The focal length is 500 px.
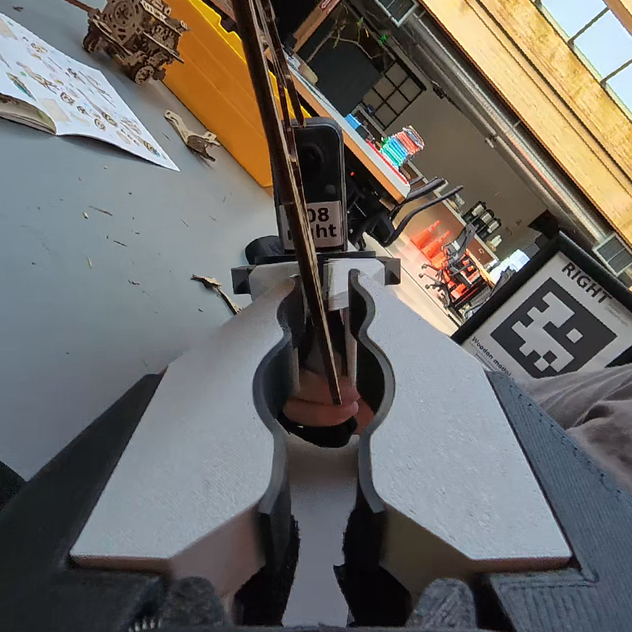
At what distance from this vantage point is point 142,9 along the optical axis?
53.6 cm

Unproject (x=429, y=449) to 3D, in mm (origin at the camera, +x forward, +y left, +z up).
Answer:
(78, -18, -21)

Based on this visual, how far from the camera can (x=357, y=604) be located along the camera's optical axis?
0.244 m

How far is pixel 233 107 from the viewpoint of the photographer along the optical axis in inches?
26.80

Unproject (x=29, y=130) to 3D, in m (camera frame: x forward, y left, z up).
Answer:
(0.345, 0.192, 0.124)

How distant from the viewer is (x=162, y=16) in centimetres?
56.8

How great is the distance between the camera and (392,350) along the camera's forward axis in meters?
0.100

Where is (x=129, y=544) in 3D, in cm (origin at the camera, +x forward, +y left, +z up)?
(6.7, 2.4, -3.1)

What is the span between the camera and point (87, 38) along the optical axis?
21.16 inches

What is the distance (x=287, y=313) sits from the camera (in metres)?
0.117

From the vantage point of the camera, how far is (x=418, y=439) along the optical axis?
8.0 centimetres

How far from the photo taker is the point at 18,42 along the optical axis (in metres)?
0.406
